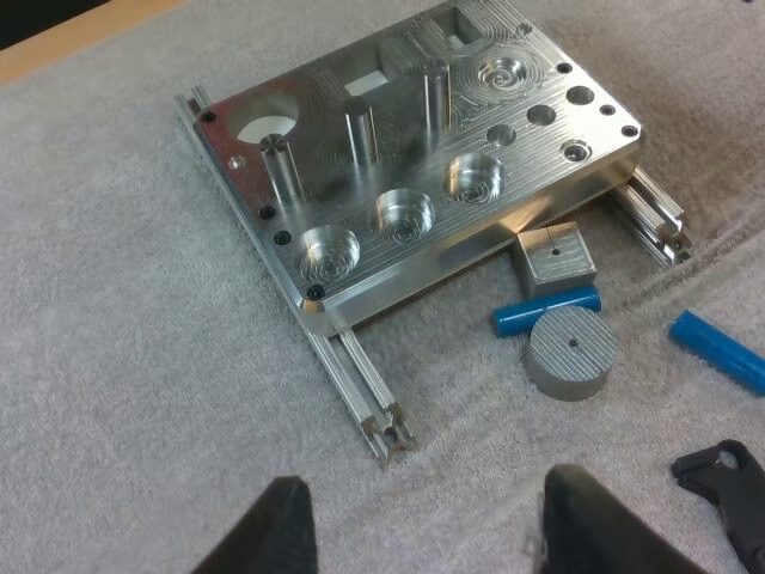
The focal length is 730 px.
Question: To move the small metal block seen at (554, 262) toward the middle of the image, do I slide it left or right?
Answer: left

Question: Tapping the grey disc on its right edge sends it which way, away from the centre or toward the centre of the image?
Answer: toward the centre

